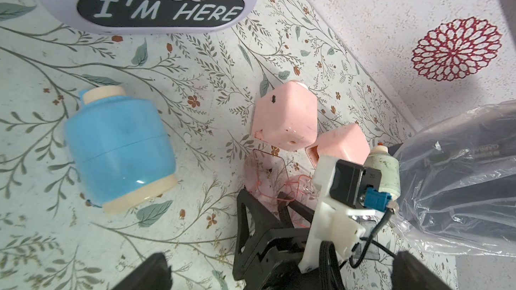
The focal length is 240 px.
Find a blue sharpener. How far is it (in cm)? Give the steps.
Pixel: (121, 154)
Edge pixels: (96, 88), (141, 201)
Size in the image = √((141 − 96)² + (201 − 88)²) = 122 px
Real size ≈ 7.8 cm
Depth = focal length × real size / size in the image = 240 × 7.8 / 122 = 15.3 cm
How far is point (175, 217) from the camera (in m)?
0.232
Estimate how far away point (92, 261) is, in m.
0.186
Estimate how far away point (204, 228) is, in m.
0.246
